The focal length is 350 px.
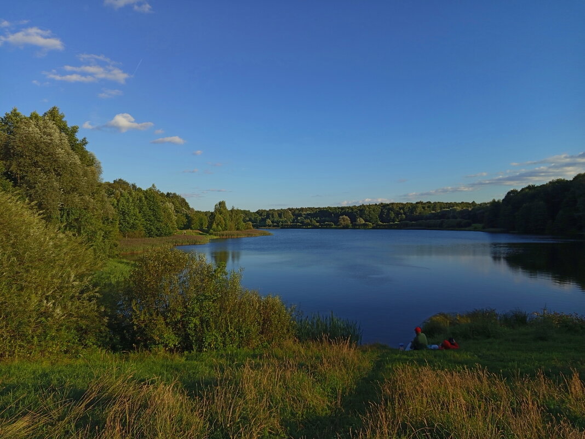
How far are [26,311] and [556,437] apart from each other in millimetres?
11160

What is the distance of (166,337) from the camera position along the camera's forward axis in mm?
10609

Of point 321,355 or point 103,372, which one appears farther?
point 321,355

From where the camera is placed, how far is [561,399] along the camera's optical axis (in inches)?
240

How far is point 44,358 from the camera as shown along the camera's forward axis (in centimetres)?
921

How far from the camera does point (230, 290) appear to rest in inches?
494

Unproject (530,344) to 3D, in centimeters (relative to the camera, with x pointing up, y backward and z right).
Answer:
(-407, -1146, 776)

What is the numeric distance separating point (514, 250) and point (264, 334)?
158 ft

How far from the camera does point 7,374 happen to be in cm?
732

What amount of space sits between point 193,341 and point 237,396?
18.3 feet

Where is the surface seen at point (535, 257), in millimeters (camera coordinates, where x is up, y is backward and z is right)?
(-4461, -40906, 28262)

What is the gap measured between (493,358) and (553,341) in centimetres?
417

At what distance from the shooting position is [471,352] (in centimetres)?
1040

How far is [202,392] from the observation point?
632 centimetres

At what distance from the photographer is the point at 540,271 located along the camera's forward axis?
32312 millimetres

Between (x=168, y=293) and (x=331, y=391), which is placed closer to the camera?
(x=331, y=391)

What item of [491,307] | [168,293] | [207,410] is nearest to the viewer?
[207,410]

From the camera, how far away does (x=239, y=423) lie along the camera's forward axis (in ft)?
17.2

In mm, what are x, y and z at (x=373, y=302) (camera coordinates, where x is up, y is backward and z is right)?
(-5304, -22547, 5216)

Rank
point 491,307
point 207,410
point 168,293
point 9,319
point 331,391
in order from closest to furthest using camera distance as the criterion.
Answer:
point 207,410 < point 331,391 < point 9,319 < point 168,293 < point 491,307

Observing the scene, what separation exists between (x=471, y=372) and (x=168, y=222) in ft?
253

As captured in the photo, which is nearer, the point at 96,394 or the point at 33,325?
the point at 96,394

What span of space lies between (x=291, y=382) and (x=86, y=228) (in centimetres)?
2729
